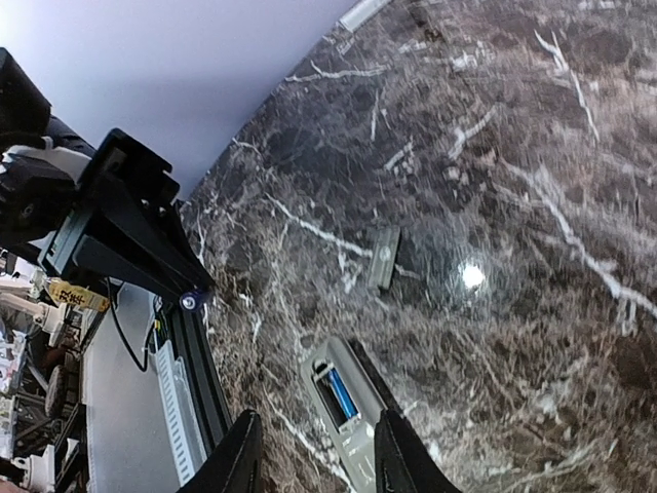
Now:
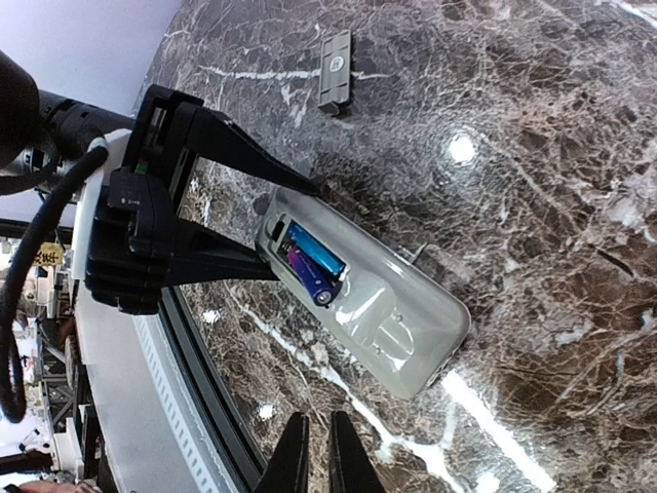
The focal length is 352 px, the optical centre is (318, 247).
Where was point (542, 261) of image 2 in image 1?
[489, 424]
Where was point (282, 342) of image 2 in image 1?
[305, 443]
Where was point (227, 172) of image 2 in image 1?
[281, 303]
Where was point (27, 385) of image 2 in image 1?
[0, 394]
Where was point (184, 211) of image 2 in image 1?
[234, 318]
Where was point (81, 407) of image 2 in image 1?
[71, 441]
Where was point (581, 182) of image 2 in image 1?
[523, 380]
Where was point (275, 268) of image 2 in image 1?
[311, 392]
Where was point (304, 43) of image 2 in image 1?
[362, 221]
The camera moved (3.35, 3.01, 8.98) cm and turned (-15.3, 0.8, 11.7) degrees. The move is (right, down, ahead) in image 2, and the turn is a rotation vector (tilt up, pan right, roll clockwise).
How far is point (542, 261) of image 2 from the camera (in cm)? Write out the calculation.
In image 1: (489, 424)
Lens distortion: too large to triangulate
Estimated depth ≈ 11.8 cm
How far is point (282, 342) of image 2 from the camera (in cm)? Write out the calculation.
In image 1: (305, 443)
Lens distortion: too large to triangulate
Estimated depth ≈ 21.2 cm
